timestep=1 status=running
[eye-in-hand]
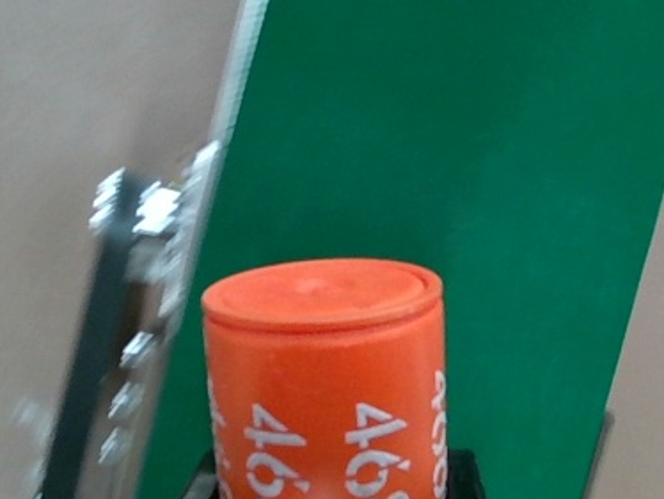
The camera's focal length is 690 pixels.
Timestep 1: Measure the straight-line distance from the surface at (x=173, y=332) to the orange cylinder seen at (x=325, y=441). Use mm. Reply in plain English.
The direct distance between the surface at (x=173, y=332) and the orange cylinder seen at (x=325, y=441) works out to 87mm.
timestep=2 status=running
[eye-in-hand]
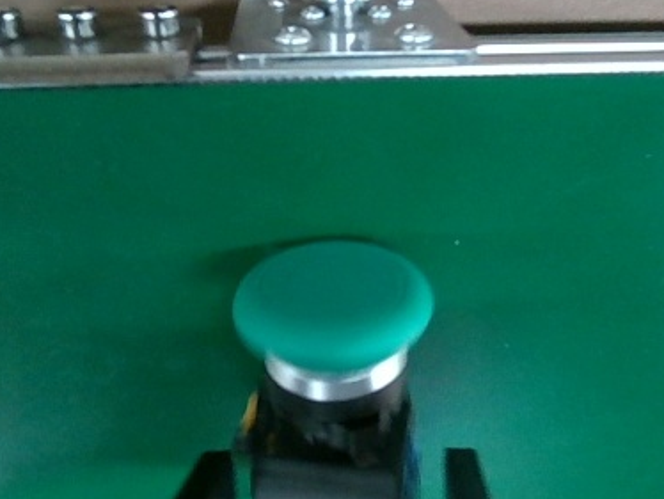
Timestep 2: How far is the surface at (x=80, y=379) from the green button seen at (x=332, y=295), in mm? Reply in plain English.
Going straight from the surface at (x=80, y=379) to the green button seen at (x=332, y=295) covers 66mm.
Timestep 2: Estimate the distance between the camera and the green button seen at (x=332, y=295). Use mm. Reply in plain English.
The camera is separated from the green button seen at (x=332, y=295) by 143mm.
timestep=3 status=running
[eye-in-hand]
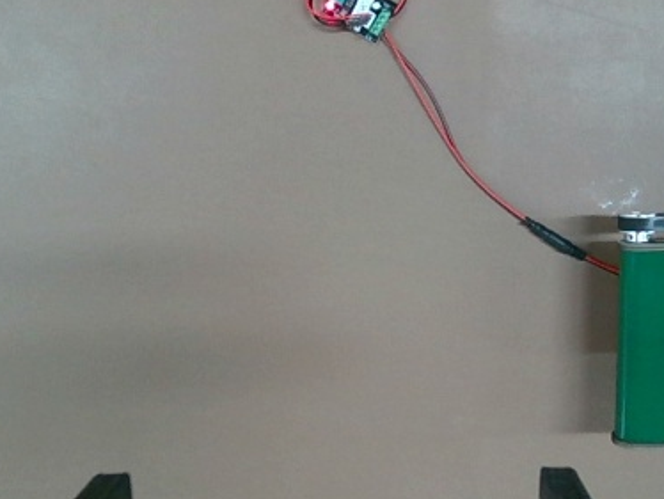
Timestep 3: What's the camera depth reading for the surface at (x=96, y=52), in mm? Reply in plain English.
The surface at (x=96, y=52) has a depth from the camera of 566mm.
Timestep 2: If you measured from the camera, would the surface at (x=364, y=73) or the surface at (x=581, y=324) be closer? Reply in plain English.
Looking at the surface at (x=364, y=73) and the surface at (x=581, y=324), the camera sits closer to the surface at (x=364, y=73).
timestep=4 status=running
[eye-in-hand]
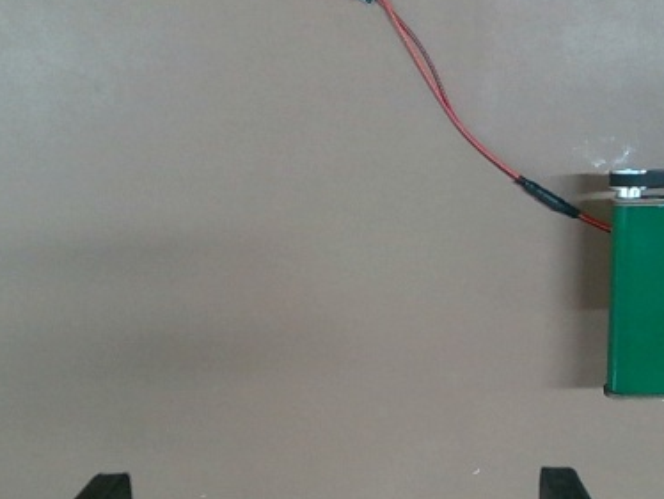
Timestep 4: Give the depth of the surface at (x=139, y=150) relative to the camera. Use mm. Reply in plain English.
The surface at (x=139, y=150) sits 589mm from the camera.
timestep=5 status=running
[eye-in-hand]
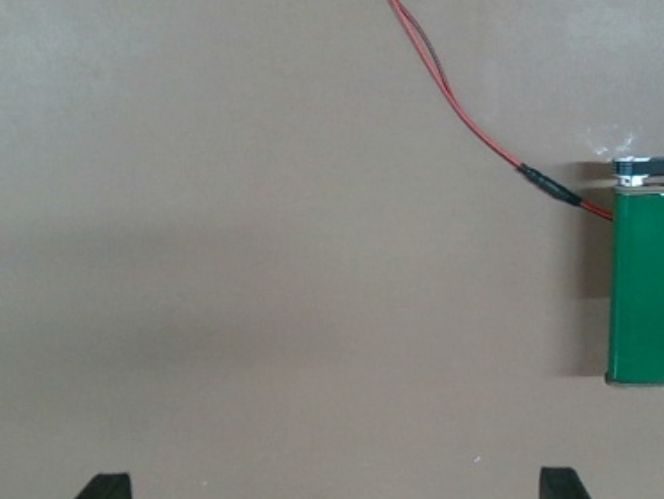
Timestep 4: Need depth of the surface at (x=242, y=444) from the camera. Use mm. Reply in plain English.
The range from the camera to the surface at (x=242, y=444) is 635mm.
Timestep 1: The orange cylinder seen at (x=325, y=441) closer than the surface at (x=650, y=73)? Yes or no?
Yes
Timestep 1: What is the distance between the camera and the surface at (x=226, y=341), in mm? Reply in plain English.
Measured from the camera, the surface at (x=226, y=341) is 127mm away.
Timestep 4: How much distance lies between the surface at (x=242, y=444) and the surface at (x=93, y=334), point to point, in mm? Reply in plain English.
Between the surface at (x=242, y=444) and the surface at (x=93, y=334), the distance is 165mm.
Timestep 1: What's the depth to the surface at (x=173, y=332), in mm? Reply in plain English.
The surface at (x=173, y=332) lies at roughly 197mm from the camera.
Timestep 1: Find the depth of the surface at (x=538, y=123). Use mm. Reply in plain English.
The estimated depth of the surface at (x=538, y=123) from the camera is 214mm.
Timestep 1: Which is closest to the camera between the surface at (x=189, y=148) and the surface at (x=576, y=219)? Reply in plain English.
Comparing the surface at (x=189, y=148) and the surface at (x=576, y=219), the smaller distance from the camera belongs to the surface at (x=576, y=219).
